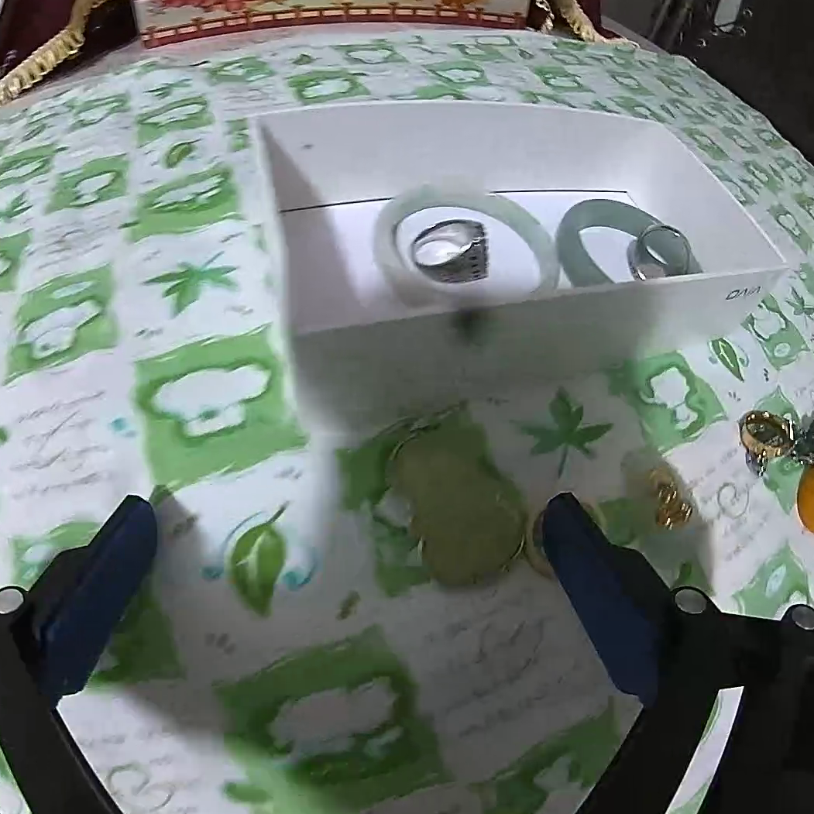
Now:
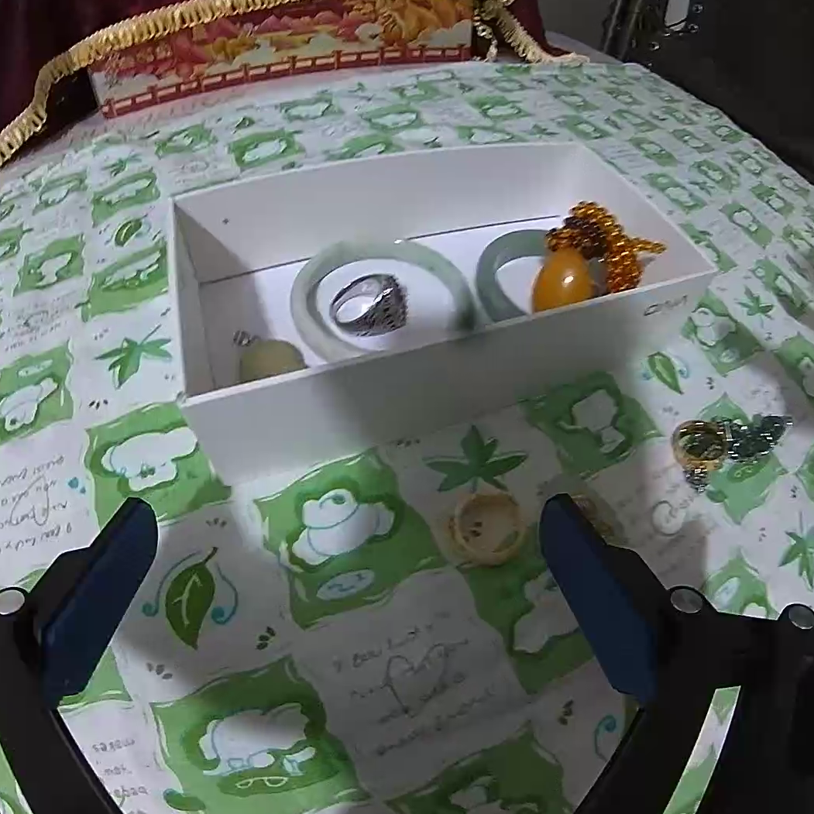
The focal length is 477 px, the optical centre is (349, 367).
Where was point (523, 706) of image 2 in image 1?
[605, 684]
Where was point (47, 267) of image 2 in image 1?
[85, 186]
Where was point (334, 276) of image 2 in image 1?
[416, 217]
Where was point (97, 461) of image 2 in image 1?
[147, 400]
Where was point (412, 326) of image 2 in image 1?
[497, 279]
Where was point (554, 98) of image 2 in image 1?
[611, 78]
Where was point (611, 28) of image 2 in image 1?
[659, 19]
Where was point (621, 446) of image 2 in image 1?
[694, 425]
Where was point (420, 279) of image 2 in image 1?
[502, 233]
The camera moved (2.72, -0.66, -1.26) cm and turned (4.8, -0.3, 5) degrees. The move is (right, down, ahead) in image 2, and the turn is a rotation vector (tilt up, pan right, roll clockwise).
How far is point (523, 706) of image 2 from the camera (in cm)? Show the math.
Match in image 1: (605, 684)
Lens distortion: too large to triangulate
Depth by eye ≈ 9.3 cm
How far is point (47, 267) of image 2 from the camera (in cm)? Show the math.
Match in image 1: (85, 186)
Lens distortion: too large to triangulate
Depth by eye ≈ 21.1 cm
